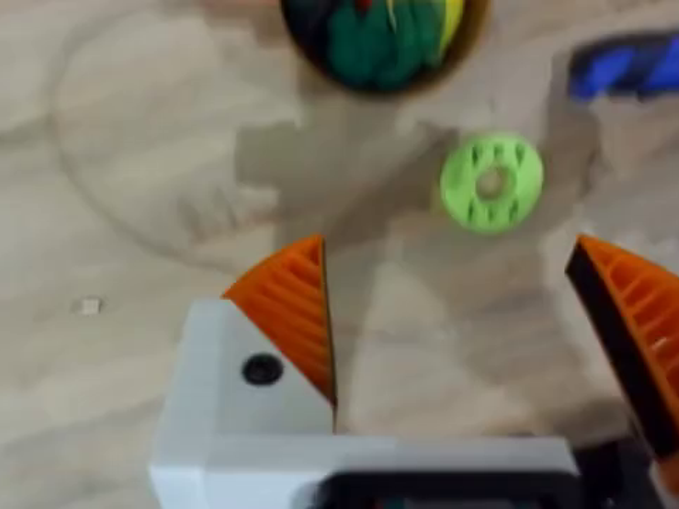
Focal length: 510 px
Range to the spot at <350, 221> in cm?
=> 46.1 centimeters
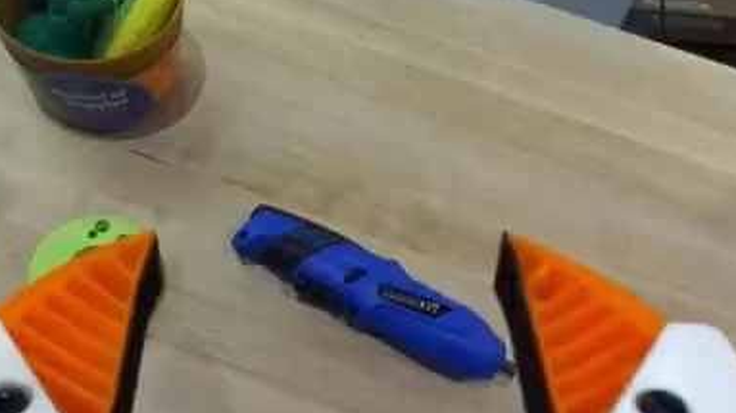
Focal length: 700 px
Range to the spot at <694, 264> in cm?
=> 59.5 centimeters
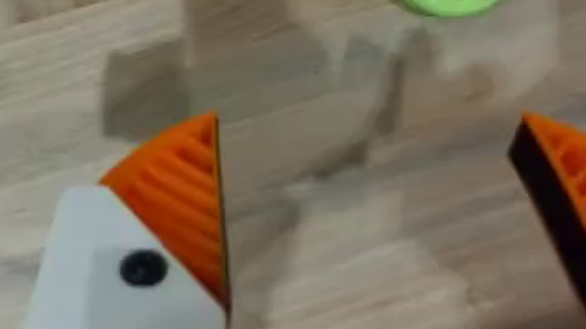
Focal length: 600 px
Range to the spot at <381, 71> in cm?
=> 39.4 centimeters
